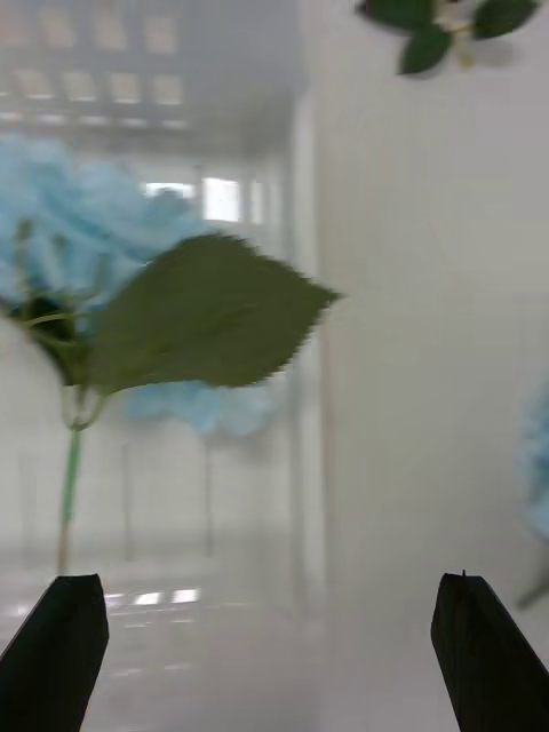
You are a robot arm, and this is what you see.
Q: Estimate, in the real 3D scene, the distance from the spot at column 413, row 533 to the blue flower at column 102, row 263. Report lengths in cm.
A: Around 27.3 cm.
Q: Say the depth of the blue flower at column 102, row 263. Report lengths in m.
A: Around 0.268 m.
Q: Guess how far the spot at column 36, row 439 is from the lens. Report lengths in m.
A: Around 0.279 m.
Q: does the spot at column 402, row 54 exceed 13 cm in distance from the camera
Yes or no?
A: Yes.
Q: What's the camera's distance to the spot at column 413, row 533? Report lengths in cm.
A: Around 31.3 cm.
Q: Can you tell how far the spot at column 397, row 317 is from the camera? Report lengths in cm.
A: Around 31.5 cm.
